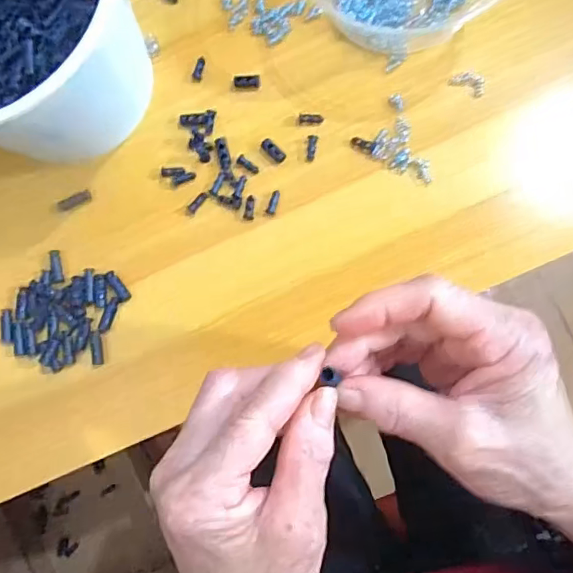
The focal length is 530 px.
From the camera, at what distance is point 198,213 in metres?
0.362

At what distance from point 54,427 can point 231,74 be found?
0.901ft

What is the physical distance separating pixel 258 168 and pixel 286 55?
0.084m

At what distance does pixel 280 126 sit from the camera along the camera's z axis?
36.3 centimetres

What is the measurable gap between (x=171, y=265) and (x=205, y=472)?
186 millimetres

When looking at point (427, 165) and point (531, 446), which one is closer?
point (531, 446)

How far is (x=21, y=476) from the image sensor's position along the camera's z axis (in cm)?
36.0

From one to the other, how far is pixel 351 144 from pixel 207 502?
250 mm

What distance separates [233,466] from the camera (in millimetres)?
202

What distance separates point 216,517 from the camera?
195mm

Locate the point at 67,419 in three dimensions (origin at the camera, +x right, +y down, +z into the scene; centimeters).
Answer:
(-14.9, 9.1, 36.0)

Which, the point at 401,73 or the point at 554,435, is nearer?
the point at 554,435

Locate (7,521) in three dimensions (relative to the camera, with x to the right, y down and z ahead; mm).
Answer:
(-398, 335, 752)

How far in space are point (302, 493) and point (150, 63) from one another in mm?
315

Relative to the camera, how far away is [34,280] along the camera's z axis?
0.365 meters

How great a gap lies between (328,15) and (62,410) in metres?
0.328

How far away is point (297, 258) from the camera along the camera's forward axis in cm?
35.1

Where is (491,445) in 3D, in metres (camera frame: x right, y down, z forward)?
(0.082, 0.063, 0.210)

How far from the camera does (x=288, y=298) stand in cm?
34.8

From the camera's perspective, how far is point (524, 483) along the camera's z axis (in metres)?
0.214
